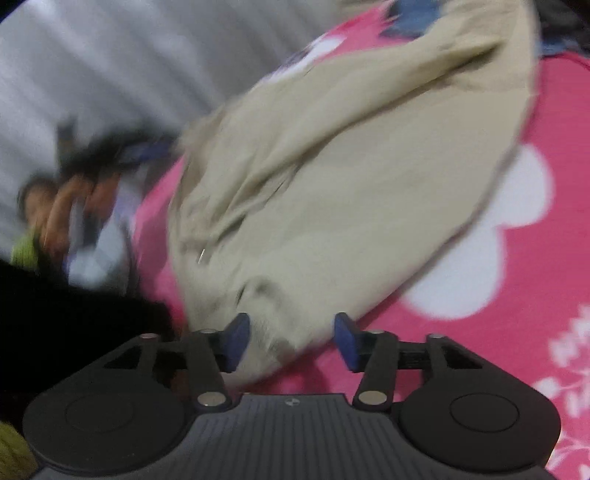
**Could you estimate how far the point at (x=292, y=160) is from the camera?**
About 304 millimeters.

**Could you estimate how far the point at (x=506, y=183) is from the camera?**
About 171 millimeters.

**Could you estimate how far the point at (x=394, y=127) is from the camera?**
About 255 millimeters.

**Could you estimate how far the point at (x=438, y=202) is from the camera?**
About 195 millimeters.

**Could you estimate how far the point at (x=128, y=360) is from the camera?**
About 74 millimeters.

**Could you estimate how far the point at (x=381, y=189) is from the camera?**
About 229 millimeters.

